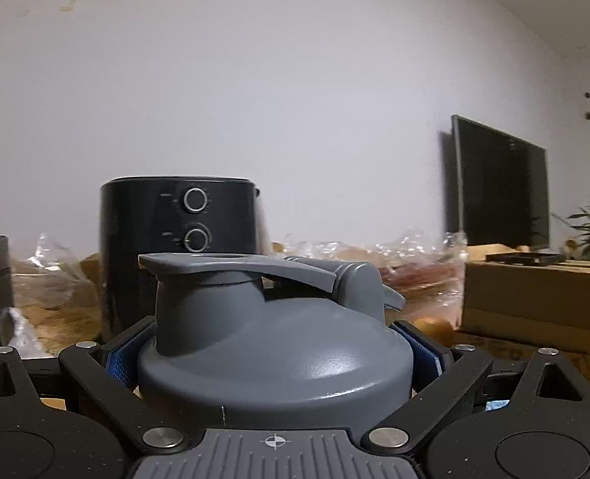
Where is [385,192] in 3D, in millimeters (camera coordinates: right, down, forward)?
(323, -166, 1325)

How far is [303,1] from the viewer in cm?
113.4

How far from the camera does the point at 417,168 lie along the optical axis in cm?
141.4

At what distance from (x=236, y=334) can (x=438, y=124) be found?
5.241 ft

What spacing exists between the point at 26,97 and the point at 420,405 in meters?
1.035

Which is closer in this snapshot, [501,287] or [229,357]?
[229,357]

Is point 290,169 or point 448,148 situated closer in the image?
point 290,169

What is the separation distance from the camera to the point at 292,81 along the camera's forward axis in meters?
1.119

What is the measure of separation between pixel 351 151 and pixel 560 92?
7.968ft

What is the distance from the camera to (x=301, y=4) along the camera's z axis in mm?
1129

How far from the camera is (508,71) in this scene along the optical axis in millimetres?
1854

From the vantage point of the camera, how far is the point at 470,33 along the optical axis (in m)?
1.648

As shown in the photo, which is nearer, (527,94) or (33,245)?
(33,245)

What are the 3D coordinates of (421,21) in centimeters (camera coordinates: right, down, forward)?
(57.9, -96.8, 144.5)

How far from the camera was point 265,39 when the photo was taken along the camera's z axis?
1.066m

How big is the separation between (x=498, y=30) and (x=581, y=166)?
1.401 metres

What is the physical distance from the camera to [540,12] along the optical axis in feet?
6.022

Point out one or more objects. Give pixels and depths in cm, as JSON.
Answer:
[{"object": "grey plastic flip-top lid", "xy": [273, 342], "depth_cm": 9.2}]
